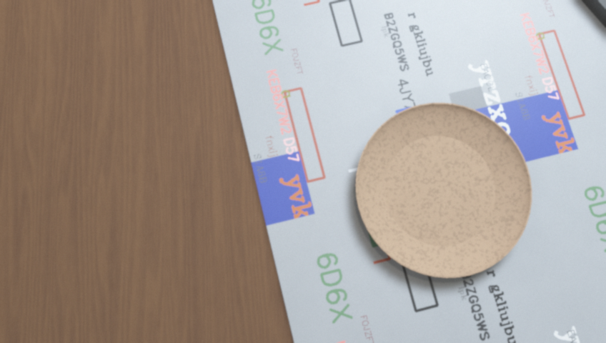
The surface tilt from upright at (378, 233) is 60 degrees.
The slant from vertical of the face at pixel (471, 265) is 60 degrees.
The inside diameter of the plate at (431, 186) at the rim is 14.5 cm.
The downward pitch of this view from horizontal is 79 degrees.
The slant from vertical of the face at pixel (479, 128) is 65 degrees.
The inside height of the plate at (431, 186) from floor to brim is 1.3 cm.
